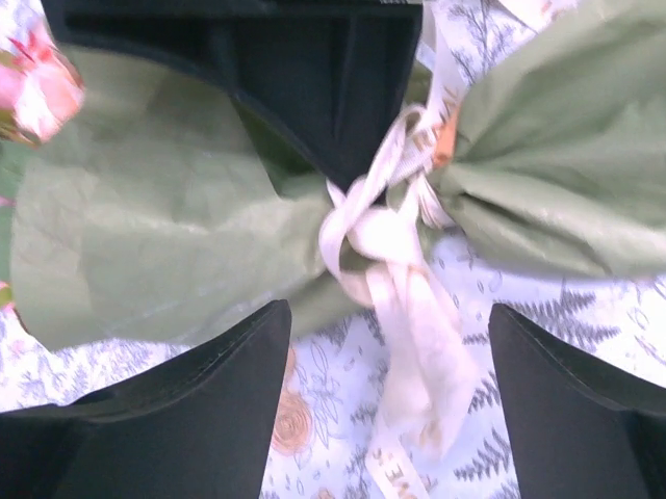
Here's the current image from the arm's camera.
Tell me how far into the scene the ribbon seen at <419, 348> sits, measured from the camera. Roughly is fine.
0.20 metres

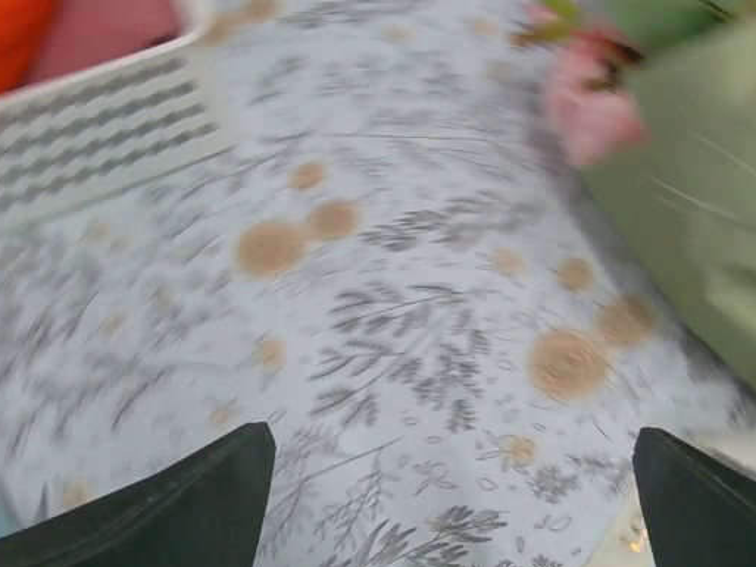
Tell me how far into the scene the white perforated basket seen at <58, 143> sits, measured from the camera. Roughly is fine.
0.34 metres

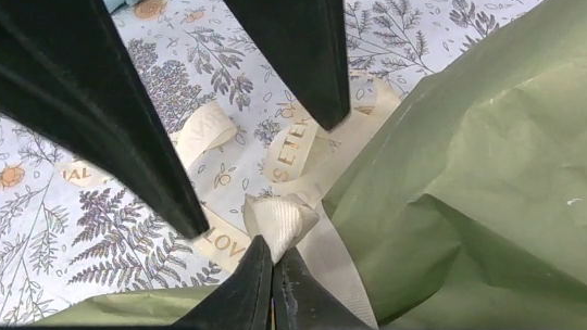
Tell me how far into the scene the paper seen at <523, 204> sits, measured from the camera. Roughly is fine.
0.14 metres

